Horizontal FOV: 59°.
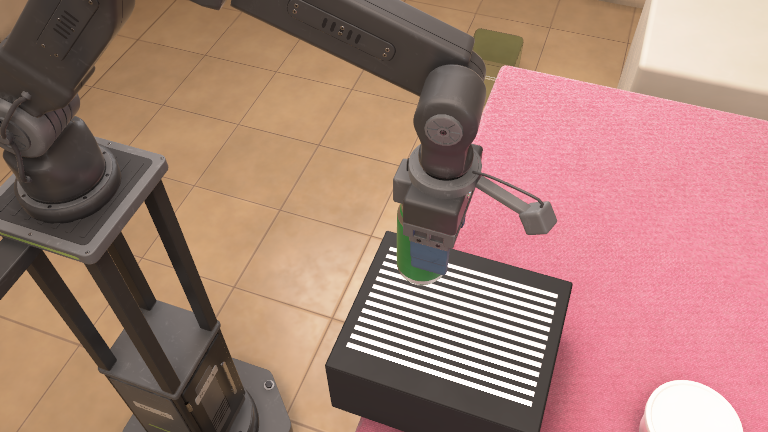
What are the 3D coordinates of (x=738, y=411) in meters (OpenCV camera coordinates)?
(0.468, 0.258, 0.892)

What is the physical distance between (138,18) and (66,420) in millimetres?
1692

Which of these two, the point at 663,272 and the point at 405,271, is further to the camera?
the point at 663,272

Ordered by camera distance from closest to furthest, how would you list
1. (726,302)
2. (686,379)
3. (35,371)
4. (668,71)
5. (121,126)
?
(686,379) → (726,302) → (668,71) → (35,371) → (121,126)

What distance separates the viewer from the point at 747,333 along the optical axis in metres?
0.965

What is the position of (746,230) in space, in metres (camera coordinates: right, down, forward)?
(0.581, 0.023, 1.082)

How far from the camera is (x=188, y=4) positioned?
2784 mm

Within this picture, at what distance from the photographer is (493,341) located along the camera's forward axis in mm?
828

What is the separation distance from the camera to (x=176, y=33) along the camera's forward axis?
266.0 cm

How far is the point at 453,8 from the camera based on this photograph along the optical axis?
2746 mm

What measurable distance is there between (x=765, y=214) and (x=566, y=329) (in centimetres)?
41.7

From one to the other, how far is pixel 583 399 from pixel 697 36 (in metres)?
1.010

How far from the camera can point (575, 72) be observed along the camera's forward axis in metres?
2.482

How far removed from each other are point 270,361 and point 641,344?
1058 mm

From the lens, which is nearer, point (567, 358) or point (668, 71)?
point (567, 358)

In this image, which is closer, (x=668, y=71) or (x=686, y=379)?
(x=686, y=379)

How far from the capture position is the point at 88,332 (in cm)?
114.8

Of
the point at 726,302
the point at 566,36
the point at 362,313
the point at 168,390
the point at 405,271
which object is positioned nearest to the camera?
the point at 405,271

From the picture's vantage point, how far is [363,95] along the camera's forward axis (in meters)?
2.415

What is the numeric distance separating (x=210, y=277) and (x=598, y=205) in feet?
3.903

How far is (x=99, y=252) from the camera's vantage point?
2.858ft

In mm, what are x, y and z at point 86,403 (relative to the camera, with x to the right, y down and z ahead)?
(-745, 470, 1692)

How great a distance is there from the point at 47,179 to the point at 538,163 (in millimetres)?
769
